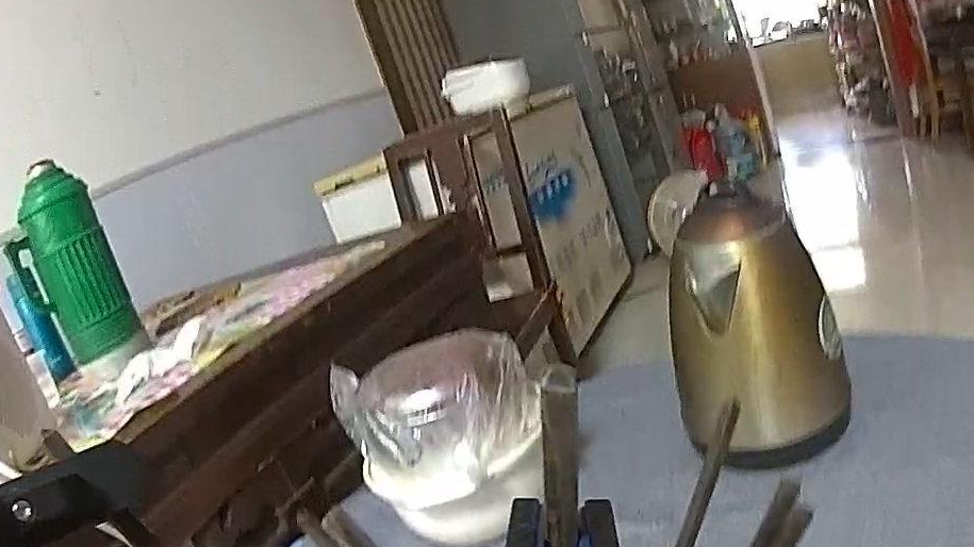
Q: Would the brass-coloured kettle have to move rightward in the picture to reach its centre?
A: no
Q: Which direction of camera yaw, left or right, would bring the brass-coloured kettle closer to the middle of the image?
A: right
